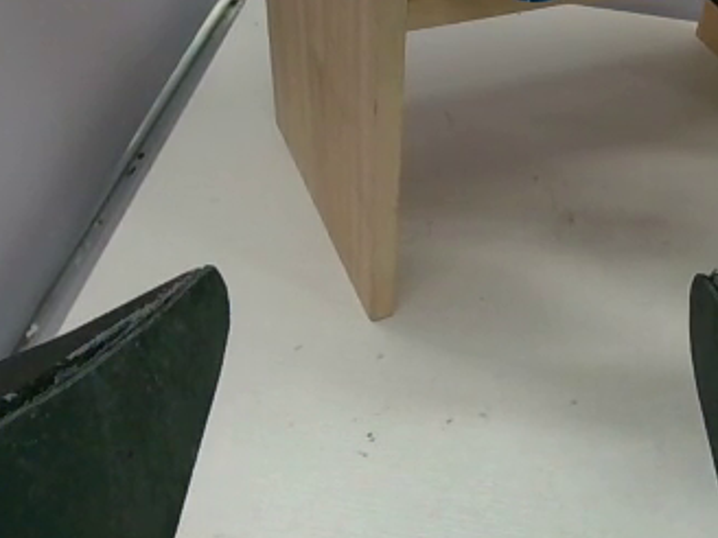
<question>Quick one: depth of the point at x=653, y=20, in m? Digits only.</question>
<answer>0.734</answer>
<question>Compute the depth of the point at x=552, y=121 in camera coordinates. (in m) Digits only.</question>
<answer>0.638</answer>
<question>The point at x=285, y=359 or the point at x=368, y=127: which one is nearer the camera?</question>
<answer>point at x=368, y=127</answer>
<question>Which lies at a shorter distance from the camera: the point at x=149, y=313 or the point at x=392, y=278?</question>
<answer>point at x=149, y=313</answer>
